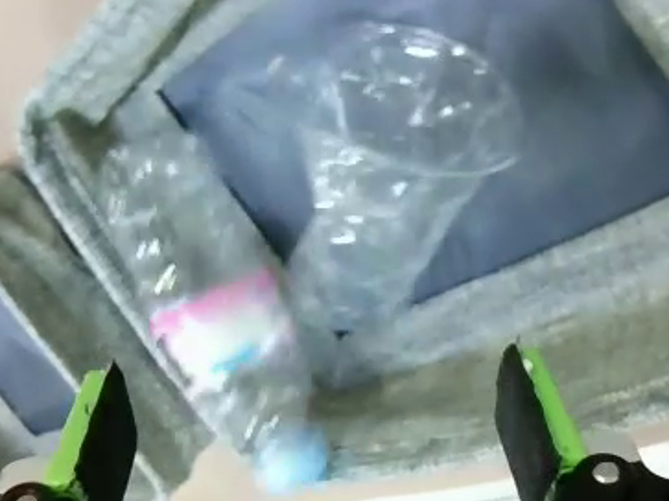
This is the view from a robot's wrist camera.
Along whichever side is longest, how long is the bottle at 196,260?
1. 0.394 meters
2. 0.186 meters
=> 2
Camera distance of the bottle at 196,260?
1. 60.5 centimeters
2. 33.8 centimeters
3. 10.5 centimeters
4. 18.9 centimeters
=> 2
